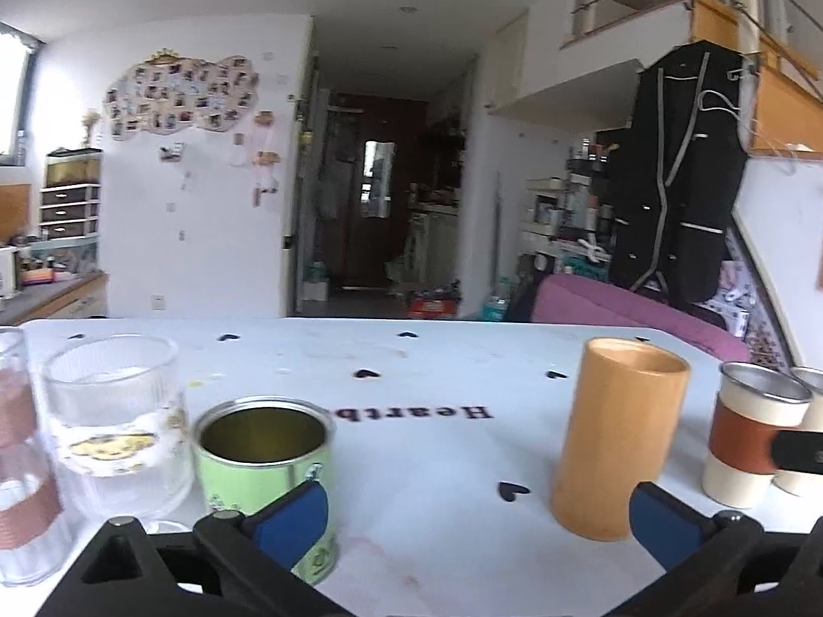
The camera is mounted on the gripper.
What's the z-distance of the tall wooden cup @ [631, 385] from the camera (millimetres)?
257 millimetres
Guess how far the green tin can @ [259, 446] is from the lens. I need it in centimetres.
24.2 centimetres
